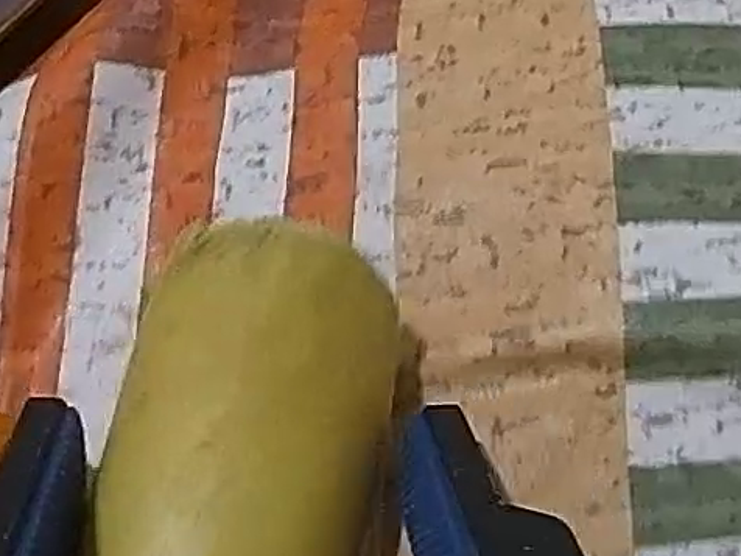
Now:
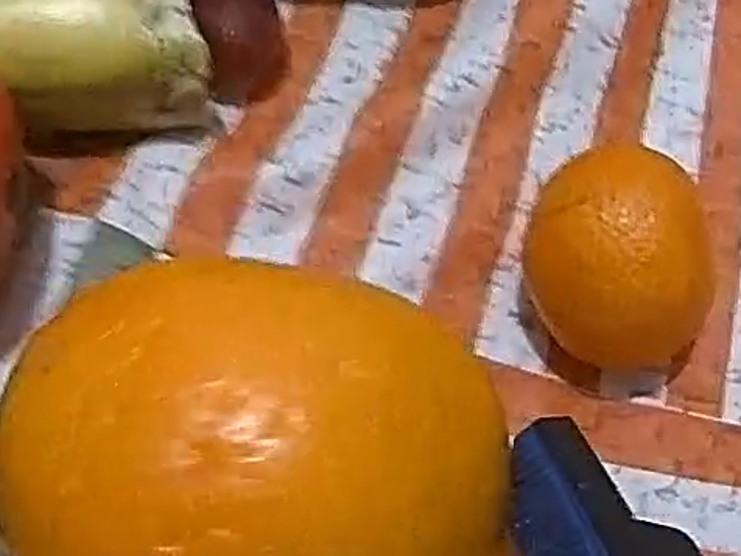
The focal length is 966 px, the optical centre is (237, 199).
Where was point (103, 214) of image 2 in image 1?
out of view
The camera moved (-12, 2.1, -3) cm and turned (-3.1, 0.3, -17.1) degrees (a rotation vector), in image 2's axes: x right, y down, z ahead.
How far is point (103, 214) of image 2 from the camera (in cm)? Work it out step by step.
Match in image 1: out of view, so can't triangulate
Depth ≈ 17.2 cm
